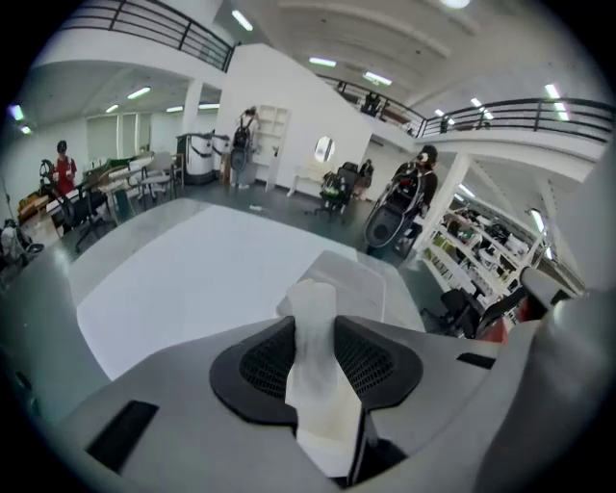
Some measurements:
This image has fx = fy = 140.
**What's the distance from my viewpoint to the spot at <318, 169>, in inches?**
129.3

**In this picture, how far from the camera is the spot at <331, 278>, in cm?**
33.2

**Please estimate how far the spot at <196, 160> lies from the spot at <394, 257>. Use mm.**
4210

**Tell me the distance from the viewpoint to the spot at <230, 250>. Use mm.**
415

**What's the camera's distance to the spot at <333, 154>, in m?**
3.066

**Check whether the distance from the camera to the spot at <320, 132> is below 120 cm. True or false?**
False

